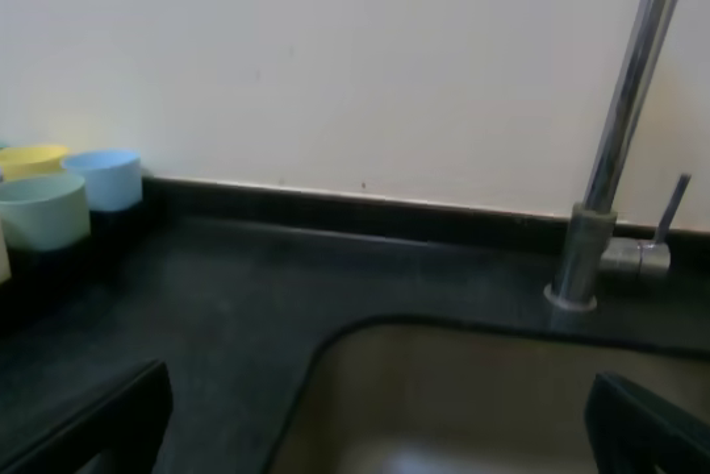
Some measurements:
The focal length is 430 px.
the chrome tap at pixel [617, 157] distance from viewpoint = 354 millimetres.
sideways move to the chrome tap at pixel [617, 157] = 188 millimetres to the right.
